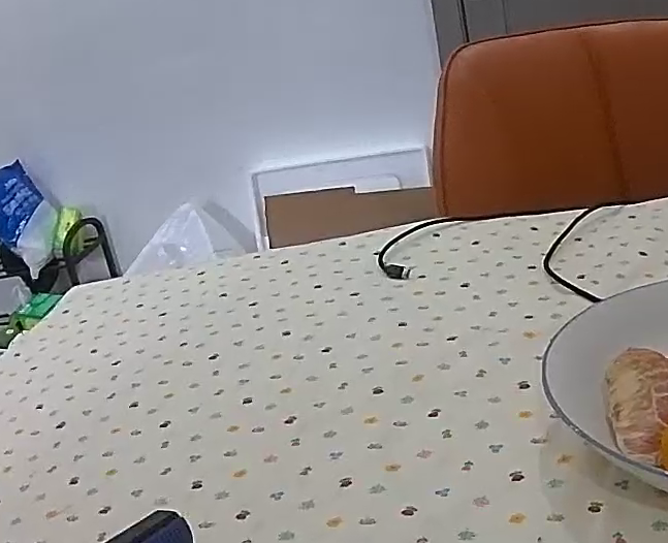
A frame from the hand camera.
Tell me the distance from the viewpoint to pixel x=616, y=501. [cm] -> Approx. 32.9 cm.
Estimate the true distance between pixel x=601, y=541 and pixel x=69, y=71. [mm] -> Approx. 2014 mm.
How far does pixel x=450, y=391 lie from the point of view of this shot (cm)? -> Approx. 45.0 cm.
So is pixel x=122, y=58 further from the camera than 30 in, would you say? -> Yes.
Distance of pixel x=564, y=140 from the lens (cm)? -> Approx. 81.8 cm.
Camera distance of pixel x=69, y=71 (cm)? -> Approx. 200.3 cm.
